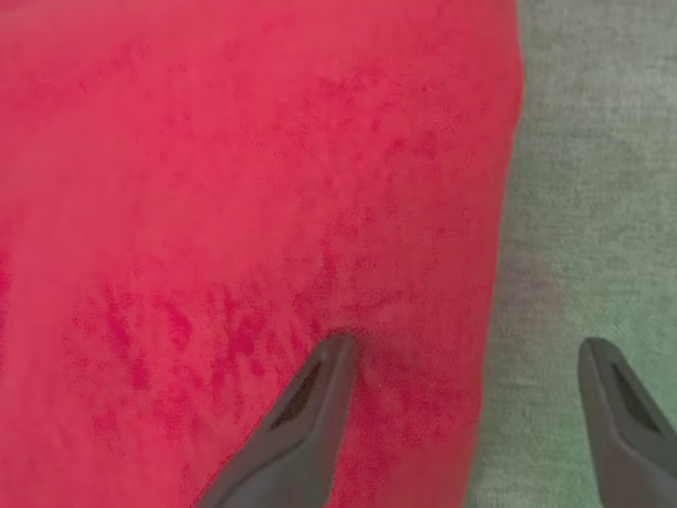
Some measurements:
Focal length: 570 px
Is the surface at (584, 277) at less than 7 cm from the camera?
no
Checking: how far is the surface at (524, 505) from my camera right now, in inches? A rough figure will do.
The camera is 5 in from the surface at (524, 505).
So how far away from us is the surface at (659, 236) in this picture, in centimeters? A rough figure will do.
The camera is 11 cm from the surface at (659, 236).
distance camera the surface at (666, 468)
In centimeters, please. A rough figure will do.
The surface at (666, 468) sits about 7 cm away.
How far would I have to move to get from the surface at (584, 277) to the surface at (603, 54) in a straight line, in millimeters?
roughly 47 mm
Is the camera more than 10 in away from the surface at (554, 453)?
no
